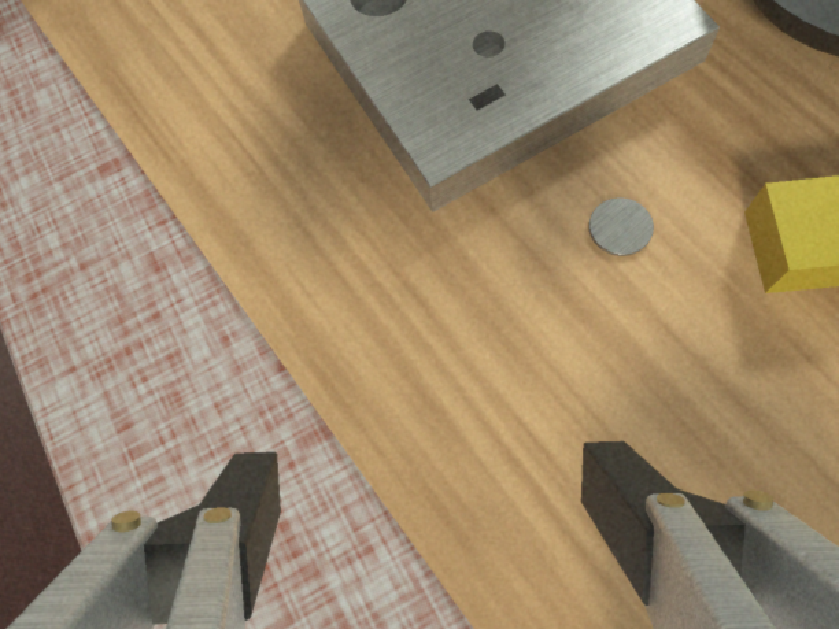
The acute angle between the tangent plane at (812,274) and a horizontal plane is 90 degrees.
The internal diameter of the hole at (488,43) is 1.2cm.
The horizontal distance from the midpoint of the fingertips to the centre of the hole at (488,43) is 16.4cm.
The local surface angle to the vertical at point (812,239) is 90 degrees.
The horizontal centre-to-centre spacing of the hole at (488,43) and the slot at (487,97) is 2.3cm.
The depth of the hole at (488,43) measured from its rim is 0.6cm.
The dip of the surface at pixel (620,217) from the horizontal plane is 0 degrees.
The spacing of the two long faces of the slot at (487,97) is 0.6cm.
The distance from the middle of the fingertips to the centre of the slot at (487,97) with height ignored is 14.1cm.
